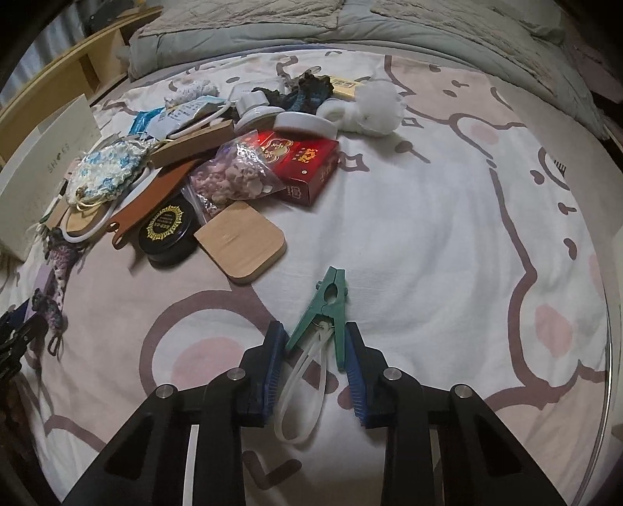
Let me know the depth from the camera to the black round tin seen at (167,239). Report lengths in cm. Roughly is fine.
14 cm
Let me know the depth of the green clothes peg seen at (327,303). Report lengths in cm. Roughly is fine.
13 cm
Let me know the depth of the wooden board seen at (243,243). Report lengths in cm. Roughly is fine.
14 cm
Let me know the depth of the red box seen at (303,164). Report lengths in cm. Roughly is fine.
15 cm
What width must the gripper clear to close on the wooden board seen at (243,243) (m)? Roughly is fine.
0.04 m
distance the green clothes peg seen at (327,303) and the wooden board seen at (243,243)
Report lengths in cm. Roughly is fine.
6 cm
